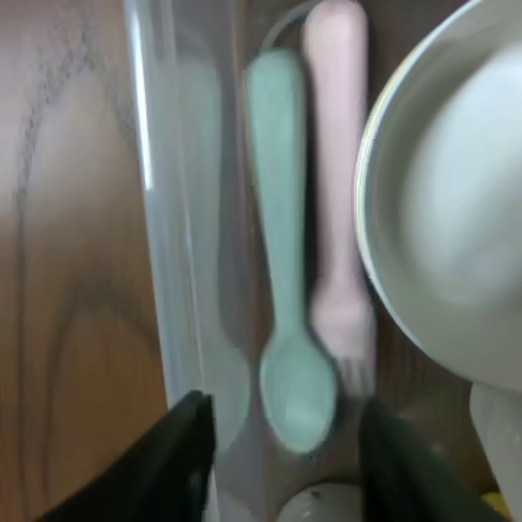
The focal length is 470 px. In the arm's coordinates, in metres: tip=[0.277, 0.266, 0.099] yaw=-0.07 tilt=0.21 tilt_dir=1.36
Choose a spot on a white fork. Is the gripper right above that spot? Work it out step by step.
White fork: pixel (335, 23)
Spot straight below the gripper: (274, 281)
Offset right in the image ≈ 0.021 m
Offset up in the image ≈ 0.101 m
Image right, in the arm's axes = (cos(yaw), sin(yaw)) = (cos(-0.07), sin(-0.07)) = (0.998, -0.070)
Image up, in the arm's axes = (-sin(yaw), cos(yaw)) = (0.070, 0.998)
Move = offset right × image right + offset up × image up = 0.021 × (0.998, -0.070) + 0.101 × (0.070, 0.998) = (0.028, 0.099) m
New position = tip + move = (0.277, 0.266) + (0.028, 0.099) = (0.305, 0.365) m
Length of the move = √(0.028² + 0.099²) = 0.103 m
Lined up (within 0.02 m)? 0.103 ≥ 0.02, so no
